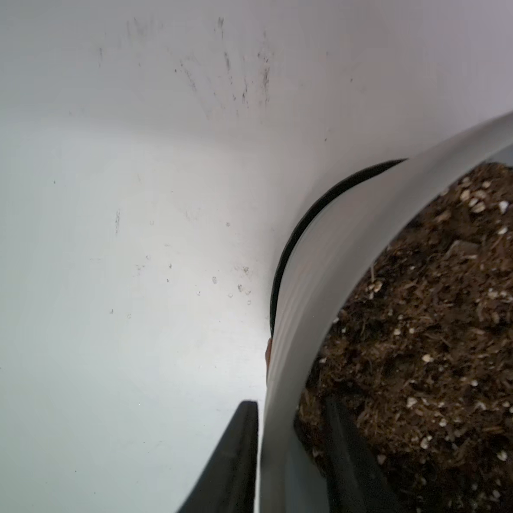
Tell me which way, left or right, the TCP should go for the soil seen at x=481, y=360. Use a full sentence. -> To grasp the soil seen at x=481, y=360, the jaws have to slide right.
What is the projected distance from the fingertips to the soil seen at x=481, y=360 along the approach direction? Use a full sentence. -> The remaining forward travel before the fingers are even with the soil seen at x=481, y=360 is 1.9in.
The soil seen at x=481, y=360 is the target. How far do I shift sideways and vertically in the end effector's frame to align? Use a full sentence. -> The sideways and vertical offset from the gripper's axis to the soil seen at x=481, y=360 is 3.8in right and 1.1in down.
